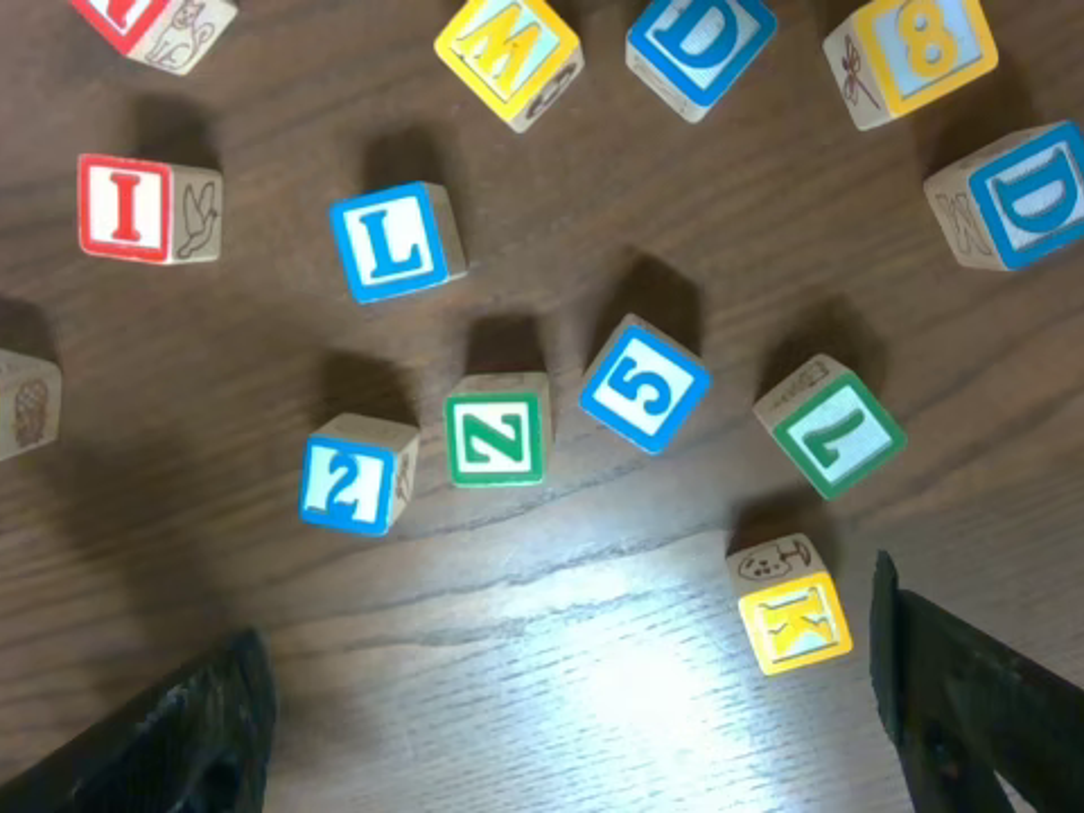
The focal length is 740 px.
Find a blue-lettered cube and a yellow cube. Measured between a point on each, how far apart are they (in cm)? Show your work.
Blue-lettered cube: pixel (647, 382), depth ≈ 21.9 cm
Yellow cube: pixel (782, 586), depth ≈ 23.0 cm
Difference across the image ≈ 7.8 cm
Depth difference = 23.0 − 21.9 = 1.1 cm
Straight-line distance = √(difference across the image² + depth difference²) = √(7.8² + 1.1²) = 7.9 cm
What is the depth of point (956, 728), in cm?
8.0
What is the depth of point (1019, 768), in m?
0.068
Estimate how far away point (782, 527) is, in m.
0.258
